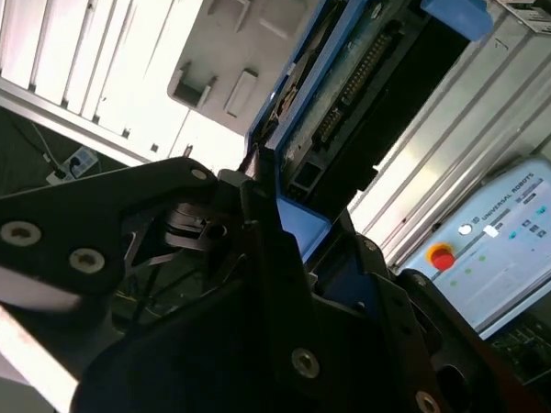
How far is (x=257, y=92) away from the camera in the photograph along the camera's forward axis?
17.10 inches

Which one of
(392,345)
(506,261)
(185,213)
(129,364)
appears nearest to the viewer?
(129,364)

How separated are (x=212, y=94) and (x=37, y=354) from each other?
410 millimetres

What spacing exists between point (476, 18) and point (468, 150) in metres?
0.435

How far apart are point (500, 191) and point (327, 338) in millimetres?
479

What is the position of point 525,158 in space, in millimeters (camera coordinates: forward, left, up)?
(461, -318, 61)

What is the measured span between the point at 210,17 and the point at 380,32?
342mm

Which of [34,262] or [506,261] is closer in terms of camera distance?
[34,262]

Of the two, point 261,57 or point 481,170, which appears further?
point 481,170

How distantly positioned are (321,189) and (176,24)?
367 millimetres

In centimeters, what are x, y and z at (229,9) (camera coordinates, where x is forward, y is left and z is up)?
(38.8, 5.0, 21.1)

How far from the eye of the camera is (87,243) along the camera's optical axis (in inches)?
2.73

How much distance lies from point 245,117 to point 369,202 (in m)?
0.213

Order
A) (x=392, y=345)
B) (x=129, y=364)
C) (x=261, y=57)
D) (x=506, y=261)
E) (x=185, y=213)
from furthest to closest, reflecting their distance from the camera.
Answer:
(x=506, y=261)
(x=261, y=57)
(x=185, y=213)
(x=392, y=345)
(x=129, y=364)

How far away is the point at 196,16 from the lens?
0.402 meters

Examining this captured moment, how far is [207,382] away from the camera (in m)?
0.060

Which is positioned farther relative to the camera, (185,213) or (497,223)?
(497,223)

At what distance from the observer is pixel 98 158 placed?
1368mm

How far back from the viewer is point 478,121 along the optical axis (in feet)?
1.518

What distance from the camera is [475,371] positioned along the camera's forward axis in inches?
3.66

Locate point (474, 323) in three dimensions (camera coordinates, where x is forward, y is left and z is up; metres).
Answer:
(0.598, -0.328, -0.193)

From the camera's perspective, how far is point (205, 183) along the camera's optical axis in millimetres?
106

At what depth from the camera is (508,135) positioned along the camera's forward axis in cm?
47.2
